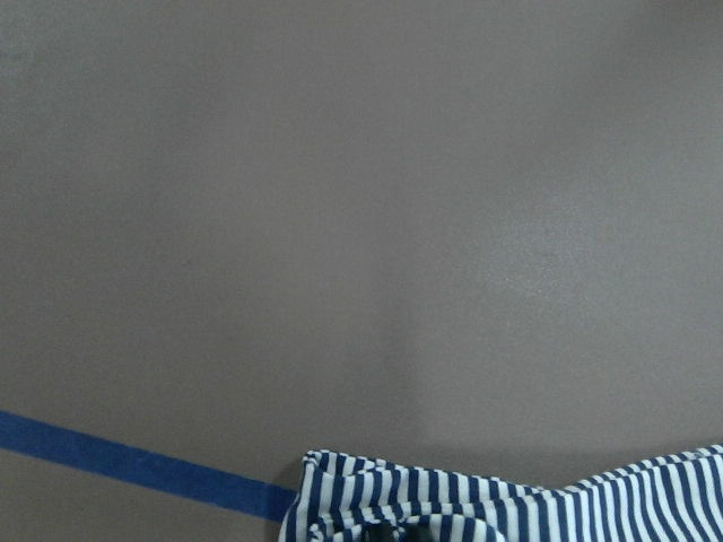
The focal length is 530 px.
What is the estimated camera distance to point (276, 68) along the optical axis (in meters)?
0.210

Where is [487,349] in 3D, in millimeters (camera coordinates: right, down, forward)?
(45, 27, 189)

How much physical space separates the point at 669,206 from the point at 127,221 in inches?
8.51

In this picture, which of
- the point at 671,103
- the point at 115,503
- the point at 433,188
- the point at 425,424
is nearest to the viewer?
the point at 115,503

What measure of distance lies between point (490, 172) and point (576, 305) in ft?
0.204

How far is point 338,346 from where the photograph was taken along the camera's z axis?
0.182m

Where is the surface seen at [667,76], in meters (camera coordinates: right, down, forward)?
(0.143, -0.093, 0.246)

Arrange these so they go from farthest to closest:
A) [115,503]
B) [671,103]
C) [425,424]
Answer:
1. [671,103]
2. [425,424]
3. [115,503]

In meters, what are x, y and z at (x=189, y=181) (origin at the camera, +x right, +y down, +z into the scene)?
(-0.062, -0.034, 0.190)

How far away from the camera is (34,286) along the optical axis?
0.170m

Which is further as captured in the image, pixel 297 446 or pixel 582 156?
pixel 582 156

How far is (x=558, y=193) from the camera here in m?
0.215

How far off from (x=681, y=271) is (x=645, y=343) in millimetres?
38

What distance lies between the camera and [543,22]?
242 millimetres

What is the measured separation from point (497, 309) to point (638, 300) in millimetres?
59

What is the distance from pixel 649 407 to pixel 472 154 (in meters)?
0.117

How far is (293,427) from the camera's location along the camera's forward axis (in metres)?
0.171

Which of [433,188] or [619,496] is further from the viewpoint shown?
[433,188]

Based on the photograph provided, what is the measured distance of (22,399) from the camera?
0.525 feet

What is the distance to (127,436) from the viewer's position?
6.38 inches

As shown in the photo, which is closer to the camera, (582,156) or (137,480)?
(137,480)

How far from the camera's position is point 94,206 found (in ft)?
0.594

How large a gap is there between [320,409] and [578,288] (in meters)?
0.109
